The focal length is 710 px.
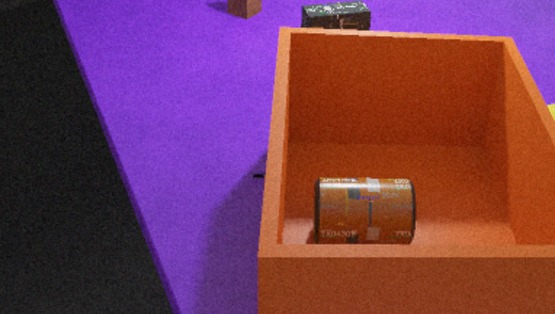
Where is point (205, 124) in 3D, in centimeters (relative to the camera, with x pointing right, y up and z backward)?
(-9.8, 4.7, -102.1)

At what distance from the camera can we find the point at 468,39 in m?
0.875

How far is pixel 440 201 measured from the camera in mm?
881

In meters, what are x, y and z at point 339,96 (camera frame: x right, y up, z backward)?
(0.080, 0.079, -0.934)

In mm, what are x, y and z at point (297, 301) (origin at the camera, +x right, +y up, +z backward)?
(17, -117, -602)

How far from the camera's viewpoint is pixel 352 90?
928 millimetres

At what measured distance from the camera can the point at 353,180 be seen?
2.617 feet

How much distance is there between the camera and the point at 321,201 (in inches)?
30.62

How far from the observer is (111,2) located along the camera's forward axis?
4.375 feet

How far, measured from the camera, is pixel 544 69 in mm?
1161

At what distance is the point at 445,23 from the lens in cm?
129.4

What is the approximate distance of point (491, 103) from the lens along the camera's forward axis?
930 millimetres
